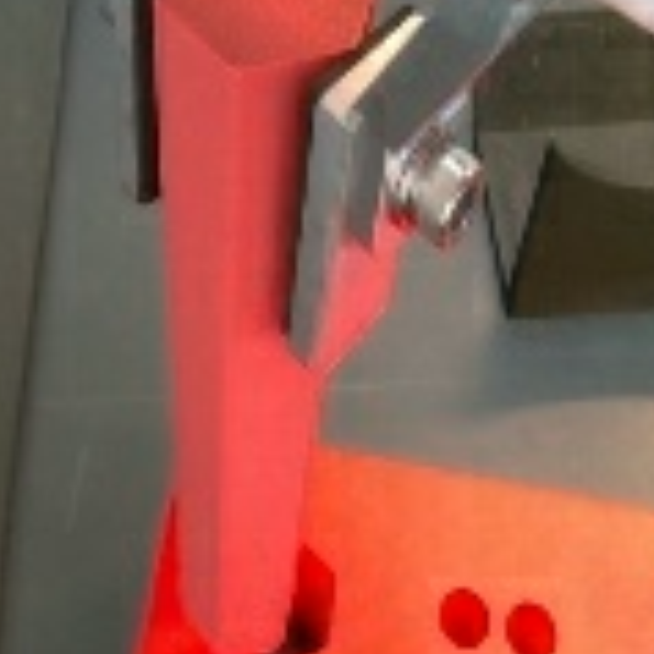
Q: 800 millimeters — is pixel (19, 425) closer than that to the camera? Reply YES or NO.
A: YES.
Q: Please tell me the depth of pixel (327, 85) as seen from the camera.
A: Approximately 12.1 centimeters.
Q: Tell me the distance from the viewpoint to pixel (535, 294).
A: I'd say 37.9 centimeters.
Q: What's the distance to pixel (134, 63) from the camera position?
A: Somewhere near 13.5 centimeters.
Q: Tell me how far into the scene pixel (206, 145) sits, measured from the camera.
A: It's about 12.6 centimeters away.
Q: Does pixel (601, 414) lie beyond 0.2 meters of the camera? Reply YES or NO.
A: YES.
